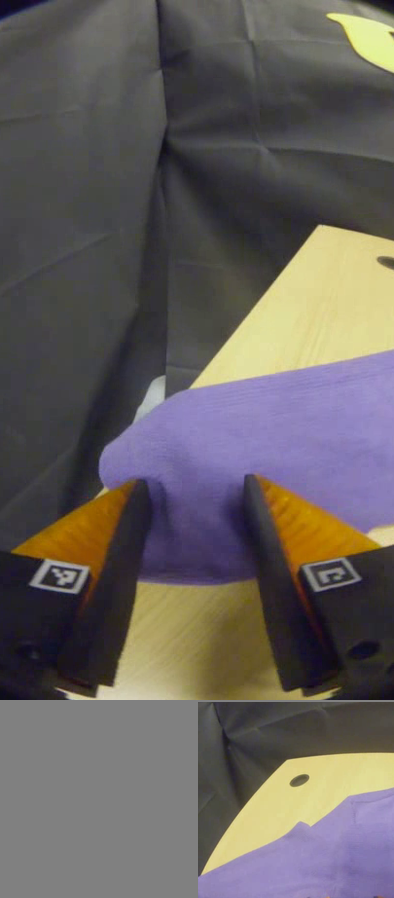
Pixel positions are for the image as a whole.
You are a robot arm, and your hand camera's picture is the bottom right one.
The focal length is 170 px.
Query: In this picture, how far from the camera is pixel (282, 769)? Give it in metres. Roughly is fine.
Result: Roughly 0.56 metres from the viewpoint.
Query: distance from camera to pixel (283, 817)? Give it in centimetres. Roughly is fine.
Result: Approximately 35 centimetres.
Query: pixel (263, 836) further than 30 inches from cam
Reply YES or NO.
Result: NO
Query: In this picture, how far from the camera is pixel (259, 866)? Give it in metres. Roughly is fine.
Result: About 0.26 metres from the camera.
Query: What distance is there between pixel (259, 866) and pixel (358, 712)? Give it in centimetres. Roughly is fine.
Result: I'd say 45 centimetres.
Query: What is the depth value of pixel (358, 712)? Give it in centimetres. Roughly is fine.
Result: Close to 36 centimetres.
